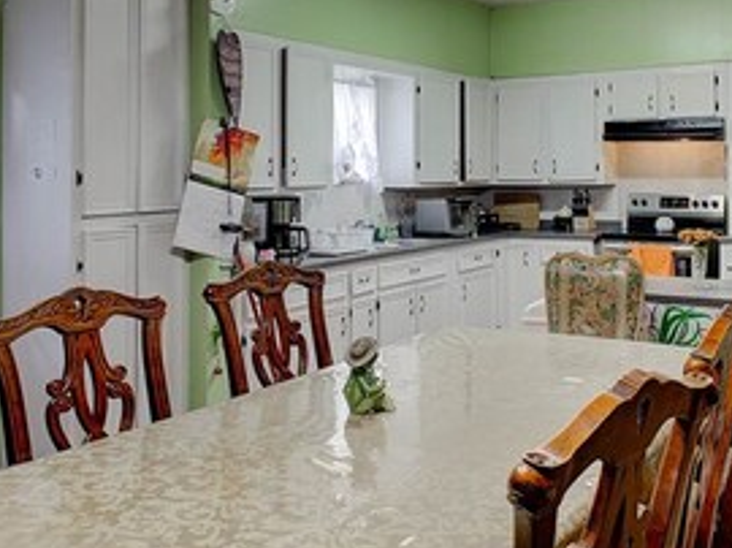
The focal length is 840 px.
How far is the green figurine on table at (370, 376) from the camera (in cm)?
192.3
